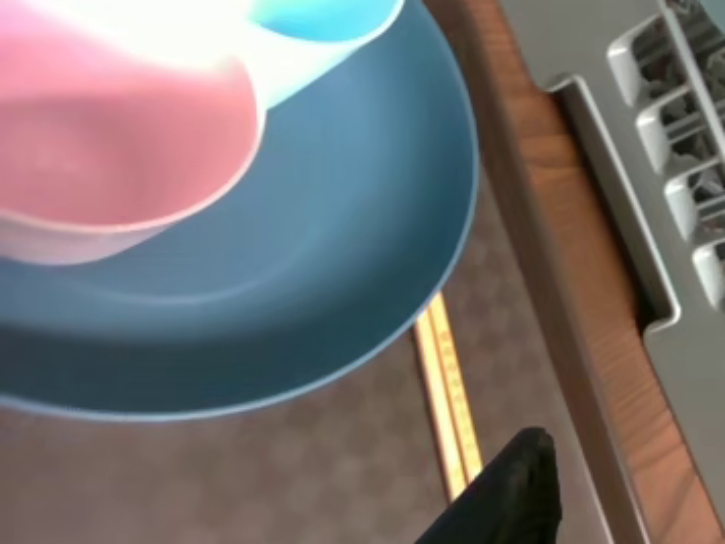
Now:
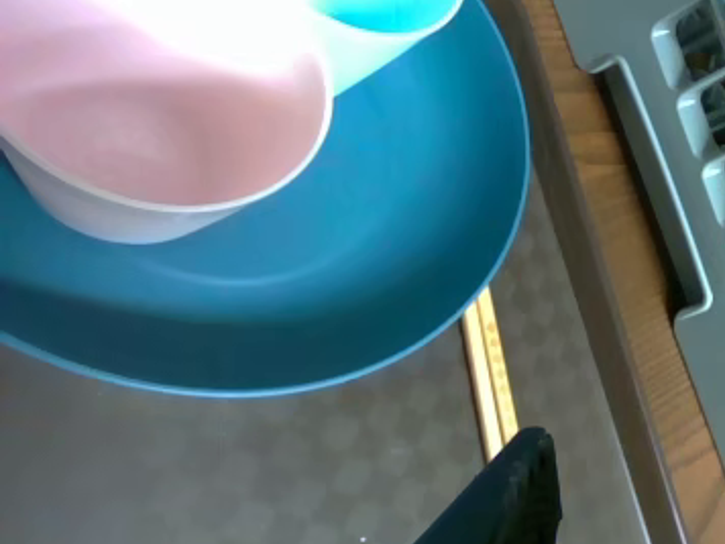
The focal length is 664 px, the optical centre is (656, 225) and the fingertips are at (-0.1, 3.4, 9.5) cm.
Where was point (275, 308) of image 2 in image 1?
[212, 326]
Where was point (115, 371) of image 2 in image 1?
[42, 399]
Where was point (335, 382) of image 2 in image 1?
[280, 398]
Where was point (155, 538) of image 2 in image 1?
out of view
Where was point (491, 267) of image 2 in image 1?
[442, 275]
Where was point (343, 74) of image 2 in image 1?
[277, 85]
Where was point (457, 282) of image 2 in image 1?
[405, 291]
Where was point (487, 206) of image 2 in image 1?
[435, 215]
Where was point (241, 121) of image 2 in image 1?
[168, 135]
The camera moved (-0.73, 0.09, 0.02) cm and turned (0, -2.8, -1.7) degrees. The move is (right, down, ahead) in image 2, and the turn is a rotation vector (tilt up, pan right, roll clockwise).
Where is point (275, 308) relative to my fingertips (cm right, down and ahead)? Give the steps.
In image 1: (212, 326)
Lens distortion: small, but the point shifts too little to triangulate reliably
Depth by eye ≈ 24.1 cm
Right of the camera ≈ -14.0 cm
Down from the camera ≈ 3.1 cm
Offset = (right, down, depth) − fingertips = (-14.0, 3.1, 24.1) − (-0.1, 3.4, 9.5) = (-13.9, -0.3, 14.6) cm
Would the fingertips close on that exact spot? no
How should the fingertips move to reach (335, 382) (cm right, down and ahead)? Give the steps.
In image 1: (280, 398)
Lens distortion: small, but the point shifts too little to triangulate reliably
Depth by eye ≈ 21.0 cm
Right of the camera ≈ -10.3 cm
Down from the camera ≈ 5.0 cm
Offset = (right, down, depth) − fingertips = (-10.3, 5.0, 21.0) − (-0.1, 3.4, 9.5) = (-10.2, 1.6, 11.5) cm
Would the fingertips close on that exact spot? no
